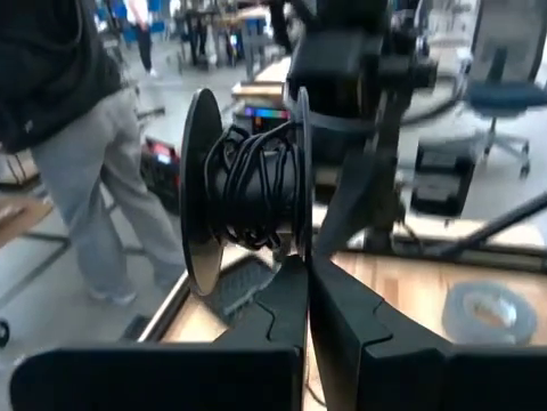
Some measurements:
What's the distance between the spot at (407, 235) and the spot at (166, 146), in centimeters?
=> About 194.5 cm apart.
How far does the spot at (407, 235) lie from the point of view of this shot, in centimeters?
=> About 84.0 cm.
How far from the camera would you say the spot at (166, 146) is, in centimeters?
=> Depth: 244.0 cm.
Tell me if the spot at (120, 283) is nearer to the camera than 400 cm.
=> Yes
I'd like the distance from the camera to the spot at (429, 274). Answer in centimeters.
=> About 76.5 cm.
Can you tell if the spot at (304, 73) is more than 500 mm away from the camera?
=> No
